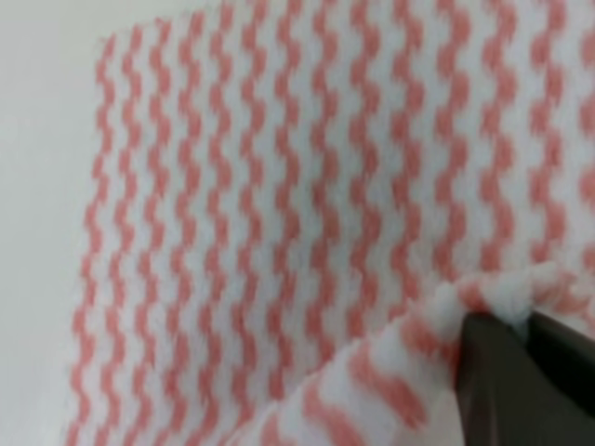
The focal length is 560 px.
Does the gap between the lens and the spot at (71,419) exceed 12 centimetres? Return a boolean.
True
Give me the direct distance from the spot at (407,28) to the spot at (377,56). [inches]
Approx. 0.5 inches.
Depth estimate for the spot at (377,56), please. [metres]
Approx. 0.190 metres.
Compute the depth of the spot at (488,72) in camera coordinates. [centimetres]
Approx. 17.5 centimetres.
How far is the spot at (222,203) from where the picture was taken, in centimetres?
Approx. 20.2 centimetres.
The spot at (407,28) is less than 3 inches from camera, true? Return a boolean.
False
